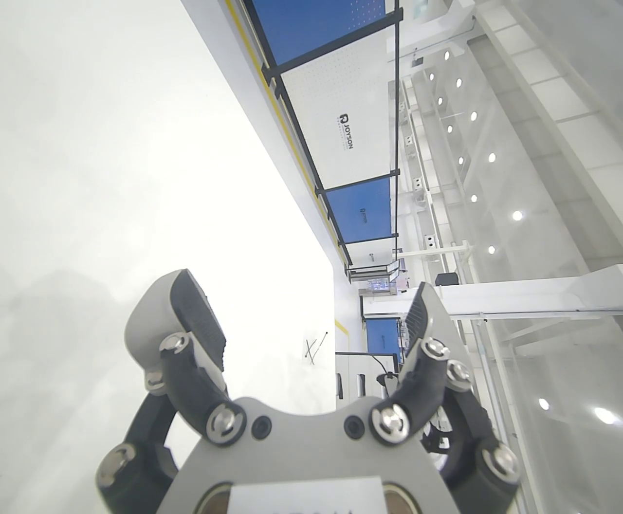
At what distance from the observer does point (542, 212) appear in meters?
3.16

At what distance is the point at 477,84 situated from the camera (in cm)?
414.5

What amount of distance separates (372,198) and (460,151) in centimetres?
390.9

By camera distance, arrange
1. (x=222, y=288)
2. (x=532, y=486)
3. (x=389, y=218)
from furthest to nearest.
(x=532, y=486), (x=389, y=218), (x=222, y=288)

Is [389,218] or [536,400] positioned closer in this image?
[389,218]

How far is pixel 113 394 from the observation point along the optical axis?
178 millimetres

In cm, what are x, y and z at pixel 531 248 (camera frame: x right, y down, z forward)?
(352.1, -37.9, 337.8)

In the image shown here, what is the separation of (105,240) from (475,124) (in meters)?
6.19

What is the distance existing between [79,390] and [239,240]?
0.25 meters

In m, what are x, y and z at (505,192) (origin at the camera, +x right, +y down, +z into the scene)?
(3.466, -1.408, 3.781)

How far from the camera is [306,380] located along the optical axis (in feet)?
1.89

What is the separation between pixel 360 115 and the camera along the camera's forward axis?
1981 mm

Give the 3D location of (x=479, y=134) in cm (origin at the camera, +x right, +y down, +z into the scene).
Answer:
(339.4, -274.3, 426.0)

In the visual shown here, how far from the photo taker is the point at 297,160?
2279 millimetres

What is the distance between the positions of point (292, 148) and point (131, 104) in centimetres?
223.2

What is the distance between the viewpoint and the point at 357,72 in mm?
1730

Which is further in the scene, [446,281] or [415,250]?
[415,250]

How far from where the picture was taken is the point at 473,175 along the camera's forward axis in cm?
443.4

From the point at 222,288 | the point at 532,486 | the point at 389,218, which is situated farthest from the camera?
the point at 532,486

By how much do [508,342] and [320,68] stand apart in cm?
519.5

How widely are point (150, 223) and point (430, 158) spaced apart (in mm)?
6752

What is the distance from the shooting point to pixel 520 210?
351.4cm

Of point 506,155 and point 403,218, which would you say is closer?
point 506,155
